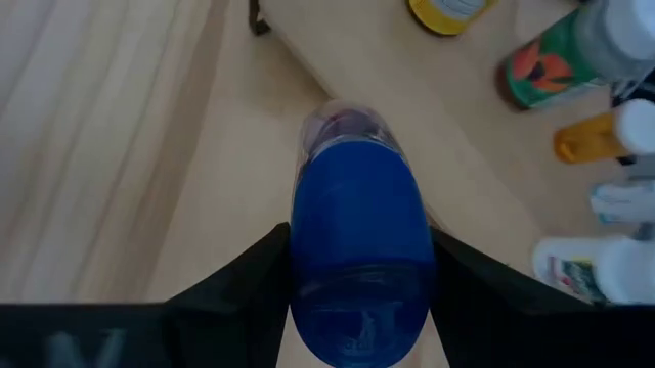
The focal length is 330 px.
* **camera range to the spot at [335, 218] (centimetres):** 8.2
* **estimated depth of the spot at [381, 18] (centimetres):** 29.6
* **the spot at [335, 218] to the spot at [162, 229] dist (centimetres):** 23.9
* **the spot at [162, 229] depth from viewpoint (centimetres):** 27.4
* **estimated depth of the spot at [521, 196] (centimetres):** 30.8
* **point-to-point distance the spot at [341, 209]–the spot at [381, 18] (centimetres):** 26.8
